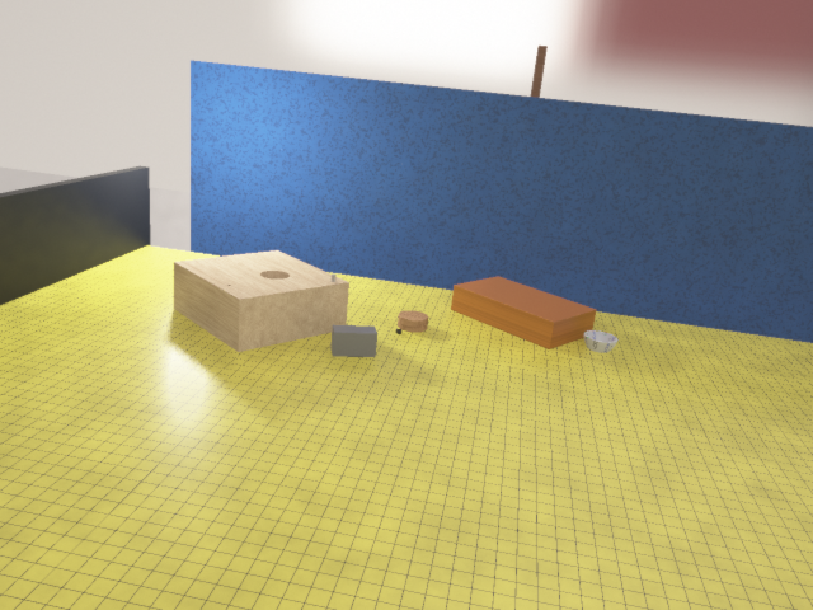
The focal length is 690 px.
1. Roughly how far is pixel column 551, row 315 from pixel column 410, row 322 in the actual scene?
Around 22.8 cm.
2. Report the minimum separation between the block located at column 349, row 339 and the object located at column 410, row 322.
Around 10.4 cm.
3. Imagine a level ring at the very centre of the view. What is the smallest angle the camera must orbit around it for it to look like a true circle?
Around 72°.
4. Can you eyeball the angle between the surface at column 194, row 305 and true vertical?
Around 0°.
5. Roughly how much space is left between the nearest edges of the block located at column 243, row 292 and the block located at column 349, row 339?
Around 5.3 cm.
